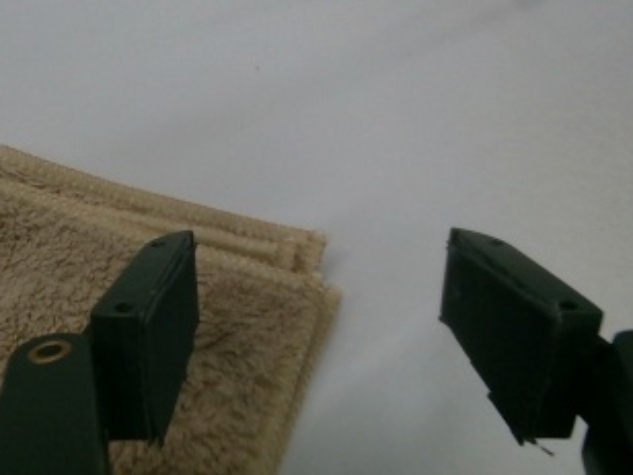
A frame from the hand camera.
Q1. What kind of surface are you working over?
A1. A smooth, plain, pale grey surface

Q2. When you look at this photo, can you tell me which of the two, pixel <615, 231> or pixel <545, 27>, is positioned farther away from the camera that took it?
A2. The farther one is pixel <545, 27>.

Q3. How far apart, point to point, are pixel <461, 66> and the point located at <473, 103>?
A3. It's about 0.9 inches.

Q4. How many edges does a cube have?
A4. A cube has twelve edges.

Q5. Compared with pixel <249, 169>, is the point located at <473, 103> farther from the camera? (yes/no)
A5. Yes.

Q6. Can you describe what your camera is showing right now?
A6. A folded tan, fluffy cloth lies on a plain pale surface, with the two dark jaws of my gripper in the foreground.

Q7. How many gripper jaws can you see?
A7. Two

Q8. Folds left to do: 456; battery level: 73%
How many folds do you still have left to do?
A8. 456 folds

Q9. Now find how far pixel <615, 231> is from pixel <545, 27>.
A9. Around 4.6 inches.

